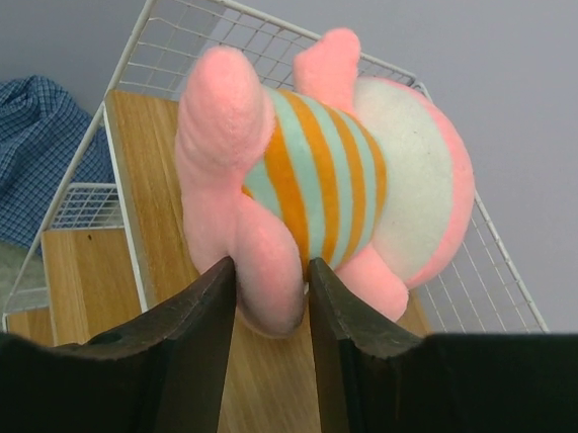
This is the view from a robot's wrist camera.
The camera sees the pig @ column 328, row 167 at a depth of 144 mm.
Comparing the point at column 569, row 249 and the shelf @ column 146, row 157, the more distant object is the point at column 569, row 249.
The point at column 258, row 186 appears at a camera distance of 133 mm.
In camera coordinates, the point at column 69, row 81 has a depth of 603 mm.
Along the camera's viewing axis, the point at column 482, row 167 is 329 mm out.
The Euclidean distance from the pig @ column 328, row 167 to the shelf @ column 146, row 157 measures 96 mm.
